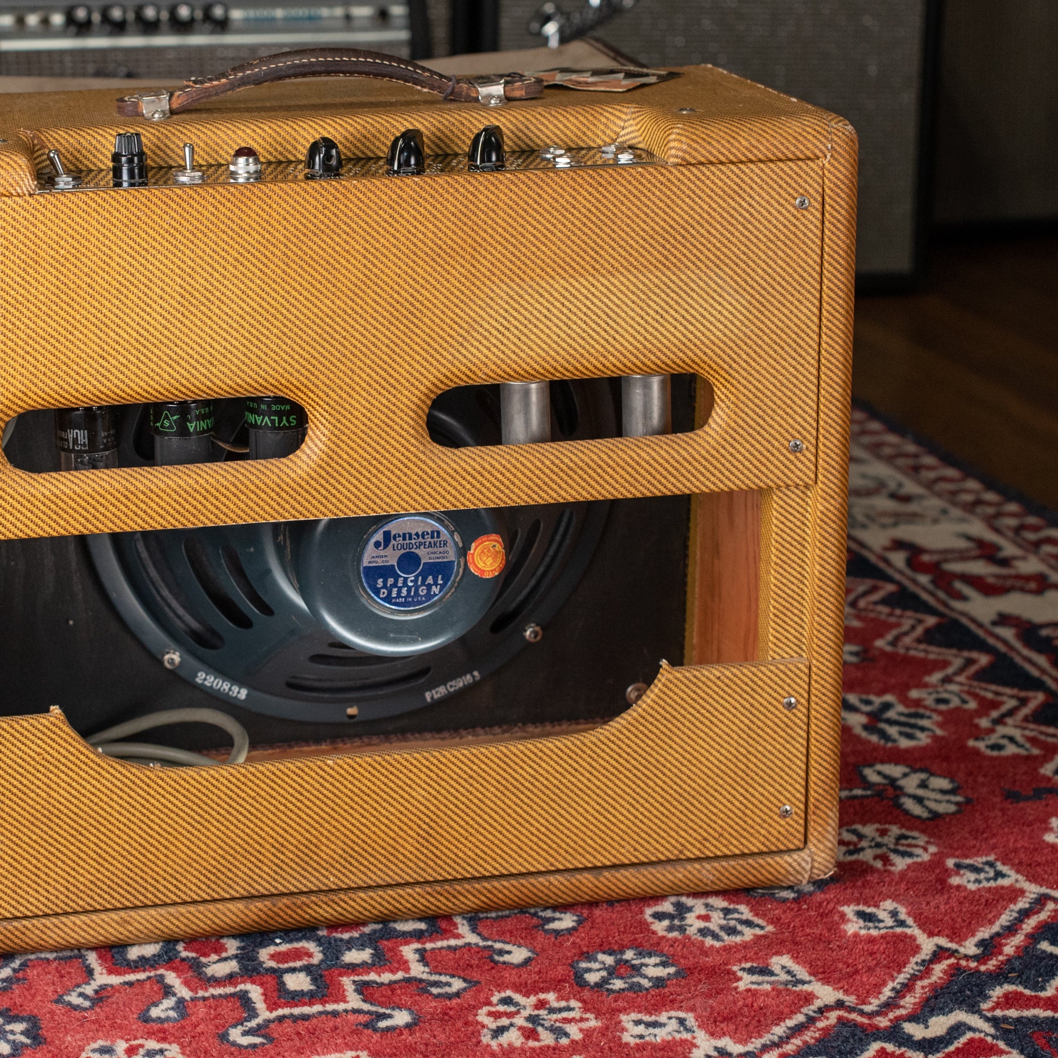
Could you tell me how long the leather carry handle seen at <326, 69> is in the real world? Round it.
Answer:
0.2 m
How far from the camera would you say the leather carry handle seen at <326, 69> is? Round it.
Answer:
1.5 m
Please estimate how far the leather carry handle seen at <326, 69> lies from the tweed guitar amplifier seen at <332, 497>. Round it.
Answer:
0.2 m
